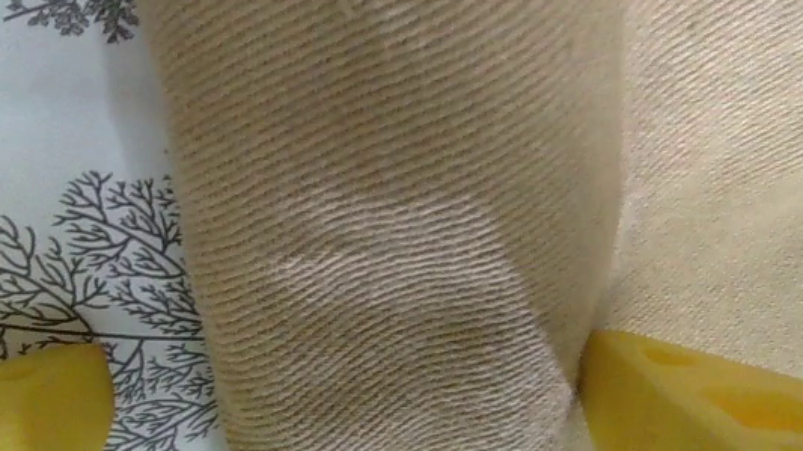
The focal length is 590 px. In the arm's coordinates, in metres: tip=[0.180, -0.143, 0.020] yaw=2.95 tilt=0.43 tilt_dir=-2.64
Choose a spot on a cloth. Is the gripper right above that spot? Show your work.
Cloth: pixel (419, 239)
Going straight down, the gripper lands at: (340, 363)
Gap right in the image ≈ 0.005 m
Gap up in the image ≈ 0.025 m
Image right, in the arm's axes = (cos(yaw), sin(yaw)) = (cos(2.95), sin(2.95)) = (-0.982, 0.190)
Image up, in the arm's axes = (-sin(yaw), cos(yaw)) = (-0.190, -0.982)
Move = gap right × image right + gap up × image up = 0.005 × (-0.982, 0.190) + 0.025 × (-0.190, -0.982) = (-0.010, -0.024) m
New position = tip + move = (0.180, -0.143) + (-0.010, -0.024) = (0.170, -0.167) m
Length of the move = √((-0.010)² + (-0.024)²) = 0.026 m
Lined up (within 0.02 m)? 0.026 ≥ 0.02, so no
